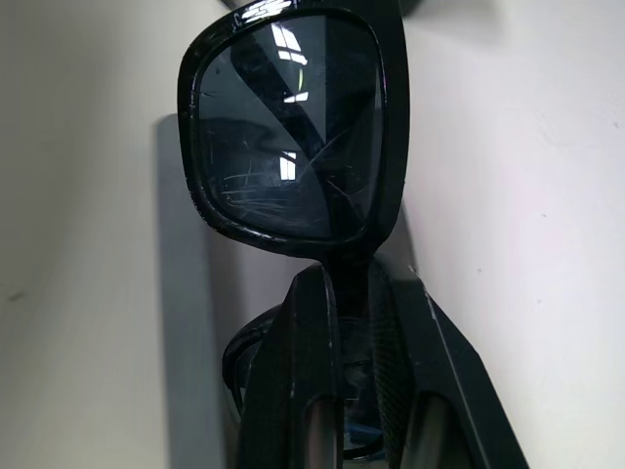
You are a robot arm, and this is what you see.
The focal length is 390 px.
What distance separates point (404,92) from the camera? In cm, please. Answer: 9.2 cm
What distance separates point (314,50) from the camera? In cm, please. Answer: 9.4 cm
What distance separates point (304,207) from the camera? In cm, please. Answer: 9.8 cm
